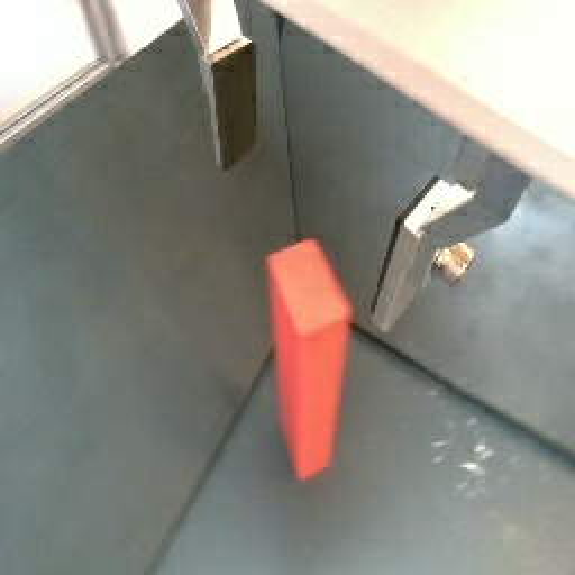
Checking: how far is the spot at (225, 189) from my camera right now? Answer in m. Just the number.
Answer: 0.301
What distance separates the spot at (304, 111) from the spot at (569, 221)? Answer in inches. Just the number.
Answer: 9.0
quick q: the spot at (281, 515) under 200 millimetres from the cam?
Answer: no
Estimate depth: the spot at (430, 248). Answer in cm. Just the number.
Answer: 11.4
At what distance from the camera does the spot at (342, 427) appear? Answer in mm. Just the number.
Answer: 290
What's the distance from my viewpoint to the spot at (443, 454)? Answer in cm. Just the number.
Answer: 27.6
